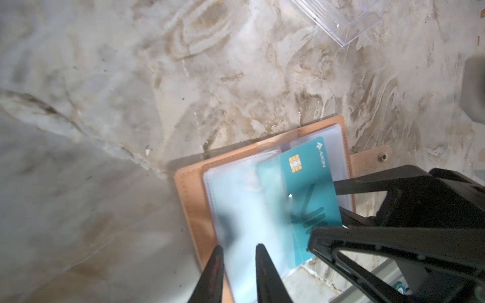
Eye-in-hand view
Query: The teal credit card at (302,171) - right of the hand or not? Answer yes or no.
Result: yes
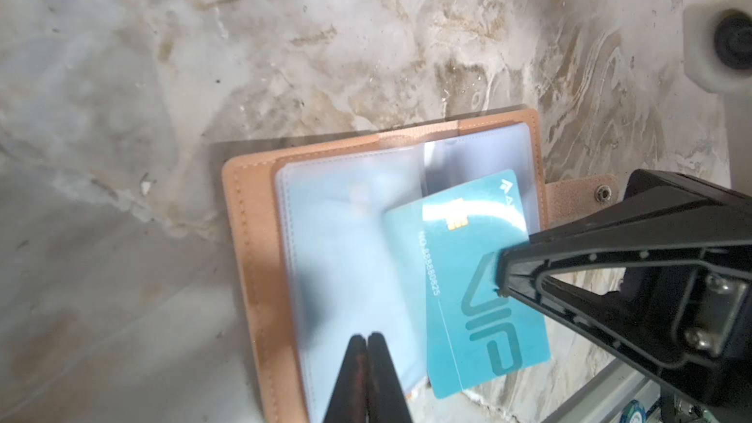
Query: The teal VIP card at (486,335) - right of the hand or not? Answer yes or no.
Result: yes
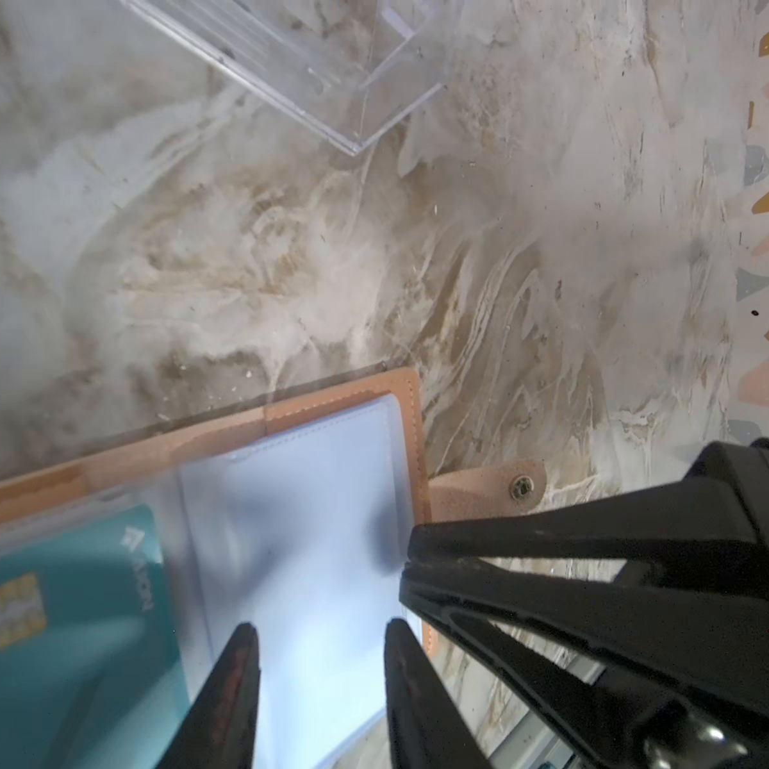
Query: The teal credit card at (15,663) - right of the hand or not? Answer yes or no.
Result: no
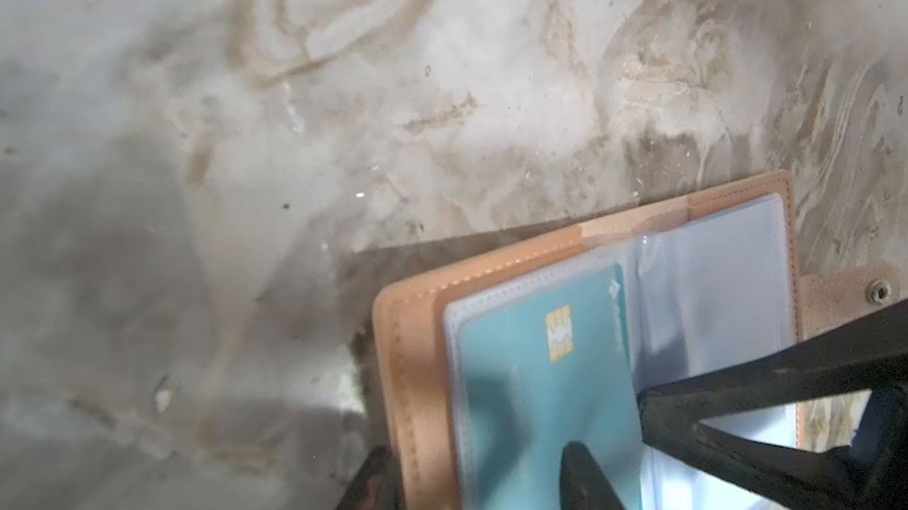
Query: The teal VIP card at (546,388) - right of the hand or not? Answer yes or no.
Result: yes
